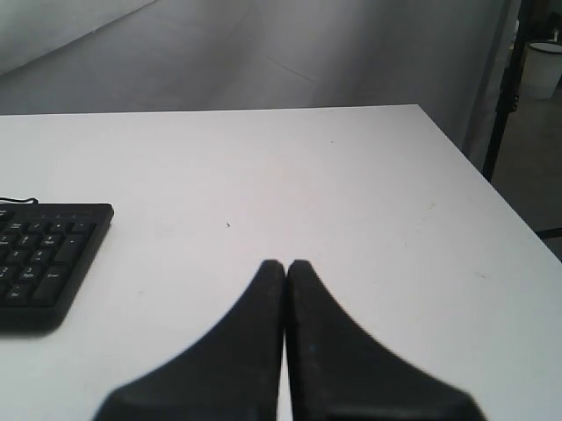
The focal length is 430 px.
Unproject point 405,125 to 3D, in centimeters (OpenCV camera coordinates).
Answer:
(18.2, -9.7, 63.4)

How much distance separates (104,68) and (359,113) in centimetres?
50.5

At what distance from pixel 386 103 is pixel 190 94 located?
1.375 feet

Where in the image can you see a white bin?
(544, 66)

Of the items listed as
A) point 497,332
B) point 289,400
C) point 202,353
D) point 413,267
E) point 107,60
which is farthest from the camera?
point 107,60

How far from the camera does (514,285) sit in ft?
1.211

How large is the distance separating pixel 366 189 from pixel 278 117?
219 mm

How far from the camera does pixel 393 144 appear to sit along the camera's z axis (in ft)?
1.911

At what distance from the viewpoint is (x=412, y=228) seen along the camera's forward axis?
16.99 inches

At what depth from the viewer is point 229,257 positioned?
392mm

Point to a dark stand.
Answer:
(504, 89)

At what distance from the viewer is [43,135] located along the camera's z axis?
1.921 feet

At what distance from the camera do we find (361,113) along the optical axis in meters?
0.667

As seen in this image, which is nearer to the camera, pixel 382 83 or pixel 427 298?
pixel 427 298

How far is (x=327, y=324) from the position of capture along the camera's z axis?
80 mm

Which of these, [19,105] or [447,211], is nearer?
[447,211]

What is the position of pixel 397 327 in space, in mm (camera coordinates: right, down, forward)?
(88, 103, 330)

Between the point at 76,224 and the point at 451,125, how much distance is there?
837 millimetres

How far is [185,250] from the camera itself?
0.399 metres
